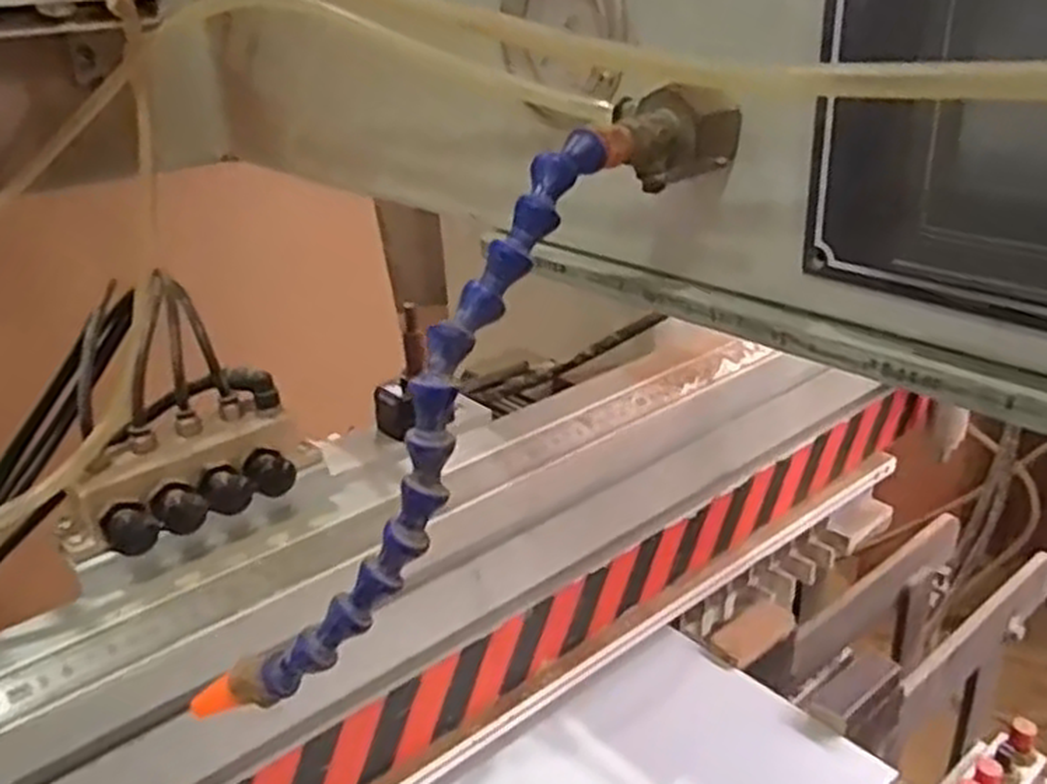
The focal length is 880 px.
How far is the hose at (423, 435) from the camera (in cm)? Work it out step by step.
Endpoints: (620, 134), (259, 707)
Actual span ≈ 22.4 cm
Span in the image = √((620 − 259)² + (707 − 134)²) = 677 px
Distance = focal length × actual span / span in the image = 880 × 22.4 / 677 = 29.1 cm
